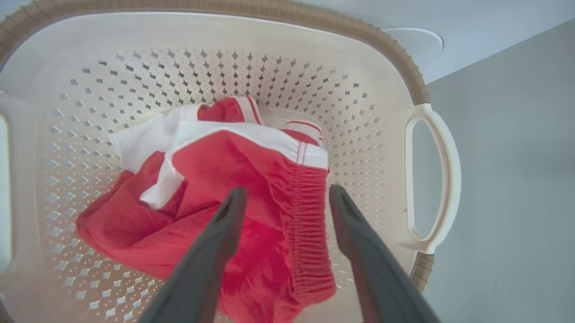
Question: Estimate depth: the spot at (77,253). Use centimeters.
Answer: 19.1 cm

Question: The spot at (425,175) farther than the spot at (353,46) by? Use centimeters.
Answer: 21.7 cm

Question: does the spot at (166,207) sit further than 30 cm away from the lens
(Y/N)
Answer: N

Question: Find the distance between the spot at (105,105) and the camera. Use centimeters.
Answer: 21.9 cm

